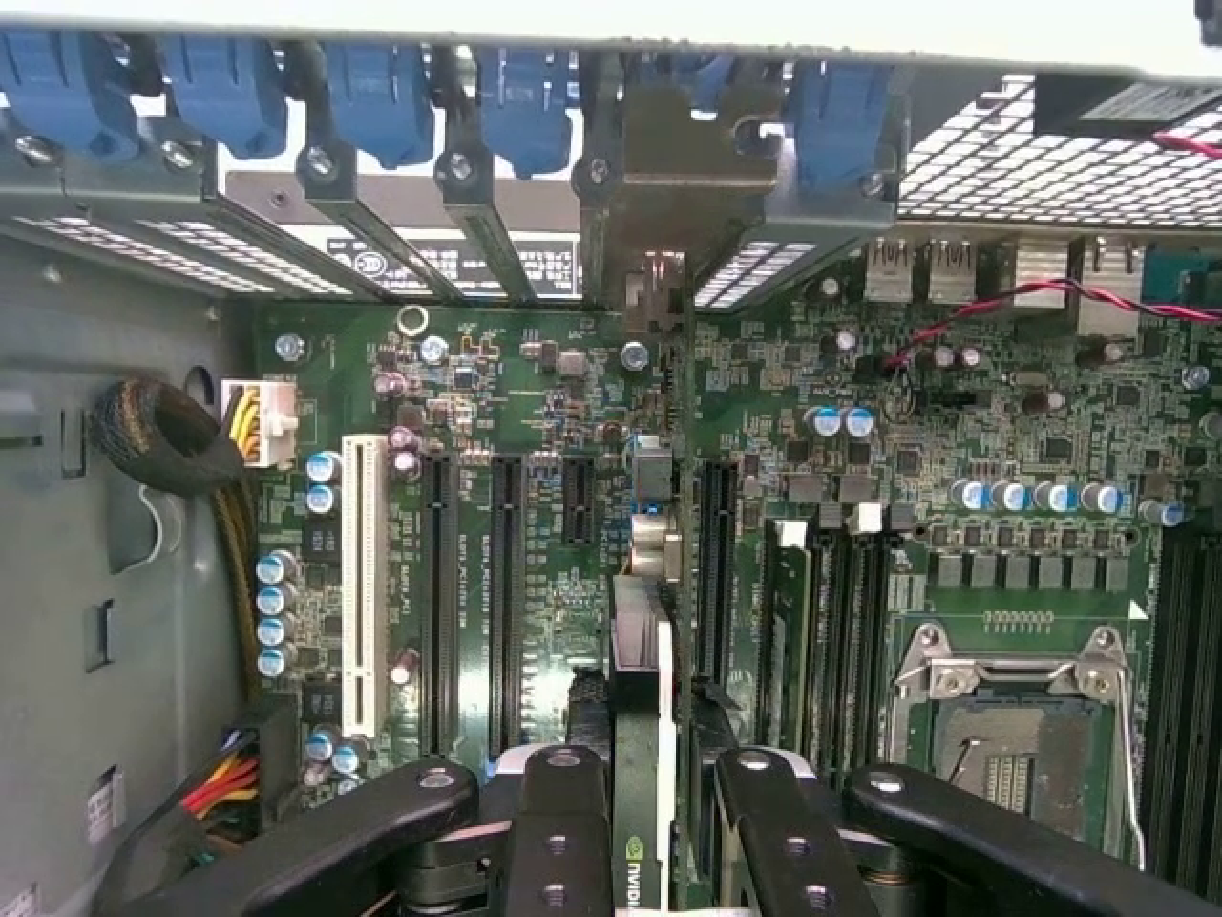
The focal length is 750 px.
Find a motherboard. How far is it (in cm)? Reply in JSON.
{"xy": [919, 554], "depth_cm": 22.7}
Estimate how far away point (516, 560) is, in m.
0.224
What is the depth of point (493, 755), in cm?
22.6
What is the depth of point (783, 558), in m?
0.220
